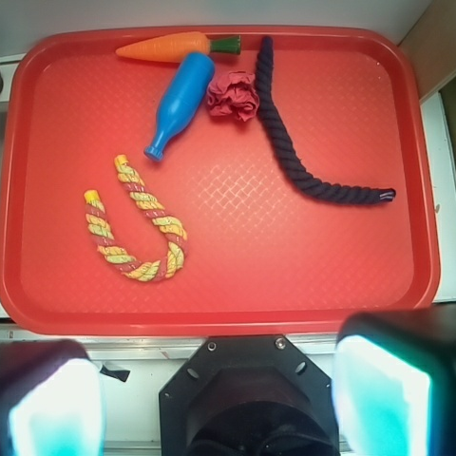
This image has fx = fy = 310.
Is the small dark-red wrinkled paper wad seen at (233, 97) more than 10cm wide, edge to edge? no
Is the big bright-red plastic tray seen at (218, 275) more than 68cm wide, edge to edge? no
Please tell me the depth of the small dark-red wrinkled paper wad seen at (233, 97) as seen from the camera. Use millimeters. 276mm or so.
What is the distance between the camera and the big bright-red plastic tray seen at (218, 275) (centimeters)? Depth: 28.3cm.
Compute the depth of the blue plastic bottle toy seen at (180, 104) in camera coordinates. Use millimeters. Roughly 277mm from the viewpoint.
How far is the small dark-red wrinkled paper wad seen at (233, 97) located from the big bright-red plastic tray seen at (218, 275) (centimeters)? approx 16.0cm
